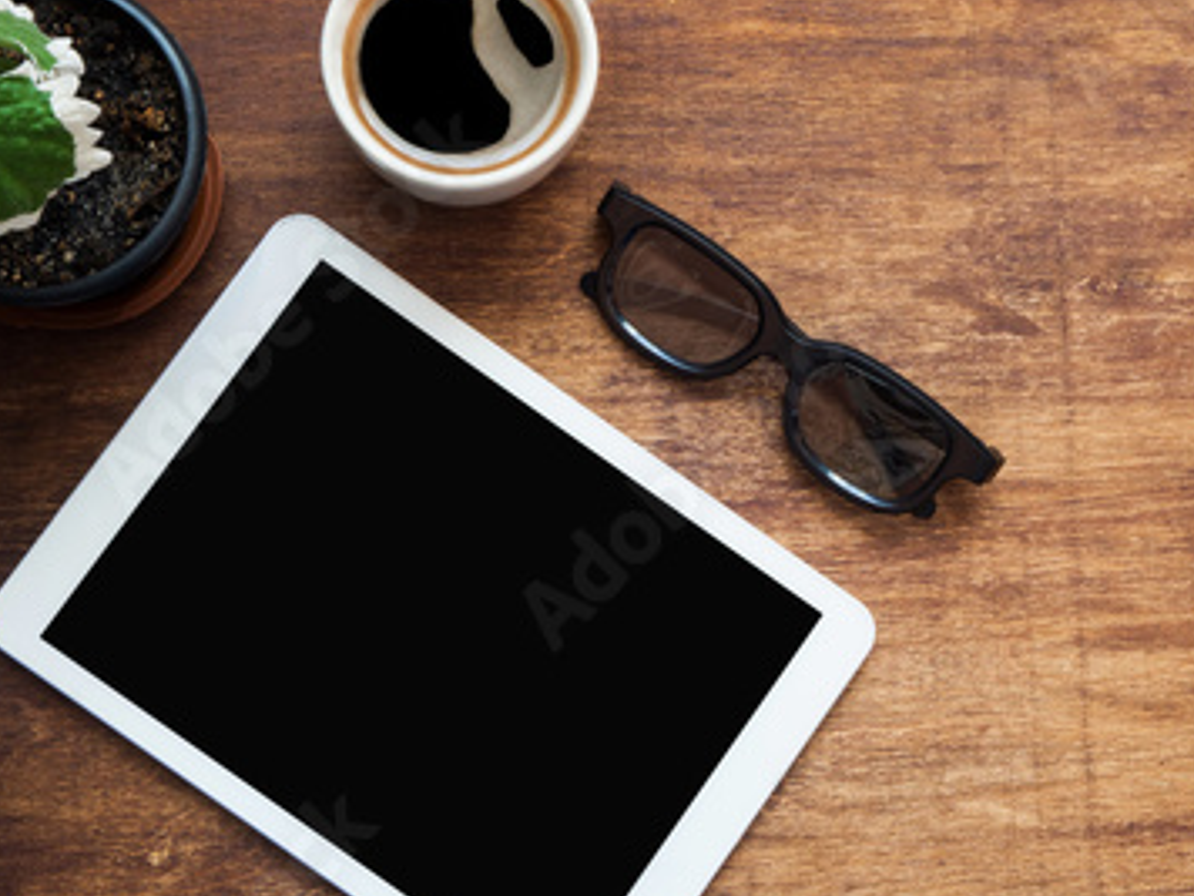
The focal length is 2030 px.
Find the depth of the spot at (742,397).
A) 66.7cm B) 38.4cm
A) 66.7cm
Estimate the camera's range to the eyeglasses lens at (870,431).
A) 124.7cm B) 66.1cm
B) 66.1cm
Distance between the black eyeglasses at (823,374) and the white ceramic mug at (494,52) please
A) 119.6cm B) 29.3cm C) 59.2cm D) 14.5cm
D) 14.5cm
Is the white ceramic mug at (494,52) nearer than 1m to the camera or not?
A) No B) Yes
B) Yes
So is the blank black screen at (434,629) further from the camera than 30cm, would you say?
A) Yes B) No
A) Yes
